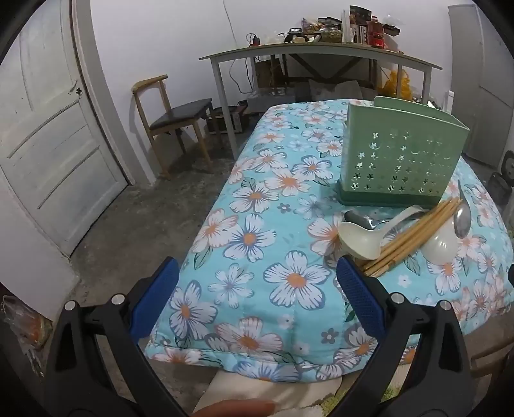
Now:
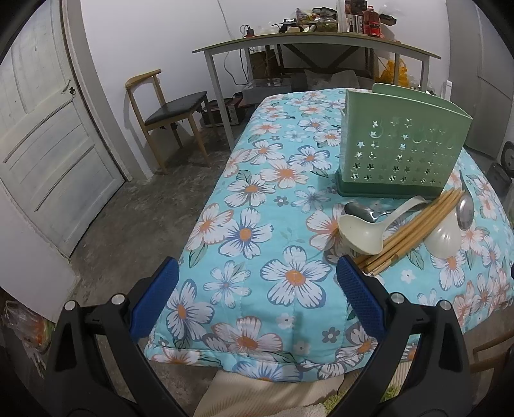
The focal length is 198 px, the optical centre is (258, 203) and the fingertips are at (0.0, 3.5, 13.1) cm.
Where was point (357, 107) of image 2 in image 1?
[358, 120]
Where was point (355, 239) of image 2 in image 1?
[354, 245]
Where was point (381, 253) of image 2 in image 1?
[379, 258]
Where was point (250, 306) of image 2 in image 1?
[252, 306]
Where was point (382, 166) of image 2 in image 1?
[381, 176]
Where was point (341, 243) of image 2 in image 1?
[341, 248]
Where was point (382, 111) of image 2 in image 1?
[382, 124]
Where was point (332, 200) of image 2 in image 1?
[332, 208]
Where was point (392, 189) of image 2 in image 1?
[391, 198]
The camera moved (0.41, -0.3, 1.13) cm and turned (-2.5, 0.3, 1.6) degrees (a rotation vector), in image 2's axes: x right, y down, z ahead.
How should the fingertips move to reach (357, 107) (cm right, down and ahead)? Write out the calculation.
Same point in image 1: (358, 120)
Lens distortion: too large to triangulate
Depth ~ 16.5 cm
Right of the camera ~ 10.1 cm
Down from the camera ~ -9.8 cm
From the fingertips = (right, down, depth) - fingertips = (10.1, -9.8, 16.5) - (0.0, 3.5, 13.1) = (10.1, -13.3, 3.4) cm
Is that point where the fingertips would close? no
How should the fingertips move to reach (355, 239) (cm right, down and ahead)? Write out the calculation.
Same point in image 1: (354, 245)
Lens distortion: too large to triangulate
Depth ~ 17.7 cm
Right of the camera ~ 9.6 cm
Down from the camera ~ 3.5 cm
From the fingertips = (right, down, depth) - fingertips = (9.6, 3.5, 17.7) - (0.0, 3.5, 13.1) = (9.6, 0.0, 4.6) cm
Is that point where the fingertips would close? no
